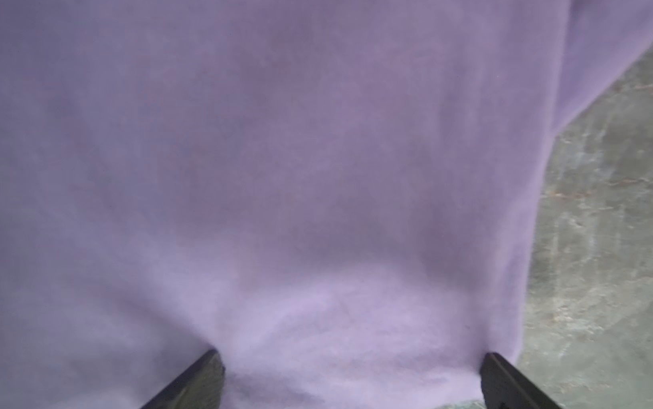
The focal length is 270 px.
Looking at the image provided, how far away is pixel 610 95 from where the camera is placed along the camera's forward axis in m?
0.096

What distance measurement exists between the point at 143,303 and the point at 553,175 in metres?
0.162

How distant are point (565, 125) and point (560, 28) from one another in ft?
0.117

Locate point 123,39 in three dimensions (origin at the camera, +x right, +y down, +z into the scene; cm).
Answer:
(-5.0, -3.8, 7.3)

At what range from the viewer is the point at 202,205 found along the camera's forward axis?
8.6cm

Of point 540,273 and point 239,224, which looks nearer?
point 239,224

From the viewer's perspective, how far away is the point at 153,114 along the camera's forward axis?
0.079 meters

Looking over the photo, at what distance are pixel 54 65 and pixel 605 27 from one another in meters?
0.156

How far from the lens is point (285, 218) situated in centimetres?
8.9

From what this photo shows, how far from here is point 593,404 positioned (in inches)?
6.53

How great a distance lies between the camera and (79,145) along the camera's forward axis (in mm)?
80

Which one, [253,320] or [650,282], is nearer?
[253,320]

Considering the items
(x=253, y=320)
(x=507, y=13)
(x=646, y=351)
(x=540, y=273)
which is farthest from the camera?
(x=646, y=351)

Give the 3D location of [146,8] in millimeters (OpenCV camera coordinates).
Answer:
(-44, -44, 71)

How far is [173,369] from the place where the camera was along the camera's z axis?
106 millimetres

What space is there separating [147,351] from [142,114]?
3.12 inches

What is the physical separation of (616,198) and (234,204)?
163 mm

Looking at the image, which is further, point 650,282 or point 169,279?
point 650,282

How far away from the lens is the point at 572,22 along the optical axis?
7.9cm

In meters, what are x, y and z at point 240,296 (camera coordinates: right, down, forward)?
(-0.029, 0.030, 0.095)

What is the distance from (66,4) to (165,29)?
0.067ft

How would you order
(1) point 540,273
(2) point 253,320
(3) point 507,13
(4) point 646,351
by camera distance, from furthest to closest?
(4) point 646,351
(1) point 540,273
(2) point 253,320
(3) point 507,13

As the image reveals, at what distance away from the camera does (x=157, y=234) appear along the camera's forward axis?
0.087m
